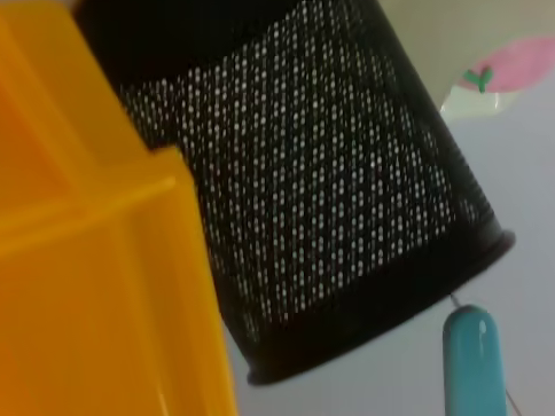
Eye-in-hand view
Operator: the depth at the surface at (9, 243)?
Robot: approximately 3.8 inches
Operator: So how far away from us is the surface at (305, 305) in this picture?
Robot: approximately 6.5 inches
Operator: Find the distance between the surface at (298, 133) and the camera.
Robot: approximately 6.6 inches
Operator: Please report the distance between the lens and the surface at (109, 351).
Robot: approximately 4.4 inches
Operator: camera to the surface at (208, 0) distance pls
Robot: approximately 6.7 inches
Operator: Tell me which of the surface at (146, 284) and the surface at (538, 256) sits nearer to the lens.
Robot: the surface at (146, 284)
